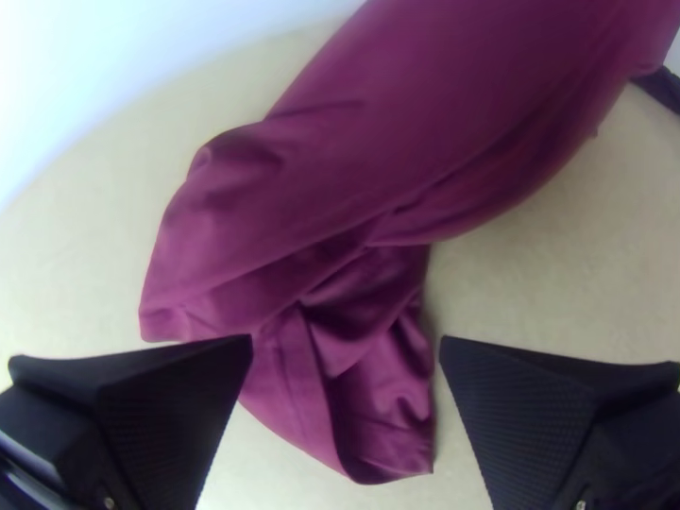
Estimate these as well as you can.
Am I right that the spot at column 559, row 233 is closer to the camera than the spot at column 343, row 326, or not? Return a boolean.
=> false
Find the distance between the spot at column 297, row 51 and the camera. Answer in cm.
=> That's 28.8 centimeters.
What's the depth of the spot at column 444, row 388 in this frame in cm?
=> Somewhere near 16.0 centimeters.
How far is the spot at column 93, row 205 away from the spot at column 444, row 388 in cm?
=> Roughly 30.3 centimeters.
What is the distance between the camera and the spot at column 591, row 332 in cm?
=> 16.5 centimeters or so.
